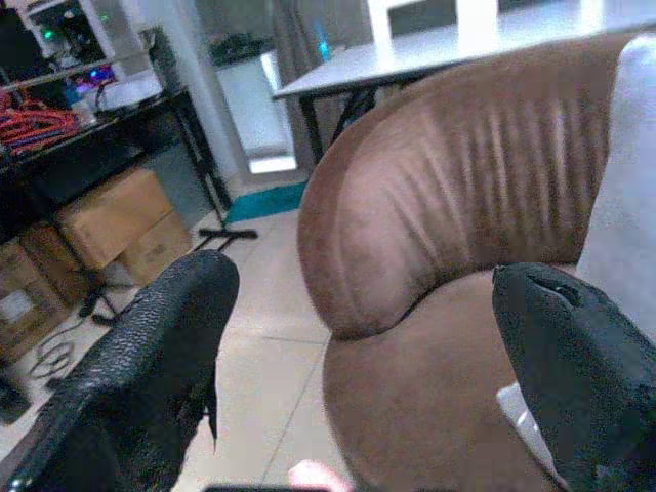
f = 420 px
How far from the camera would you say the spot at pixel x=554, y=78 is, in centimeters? 73.1 centimeters
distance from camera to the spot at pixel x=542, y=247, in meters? 0.780 meters
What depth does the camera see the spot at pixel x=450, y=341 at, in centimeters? 67.3 centimeters
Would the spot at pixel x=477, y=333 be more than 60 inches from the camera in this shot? No
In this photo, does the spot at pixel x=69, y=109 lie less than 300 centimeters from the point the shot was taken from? Yes
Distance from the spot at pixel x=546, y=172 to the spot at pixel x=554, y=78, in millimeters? 164 millimeters
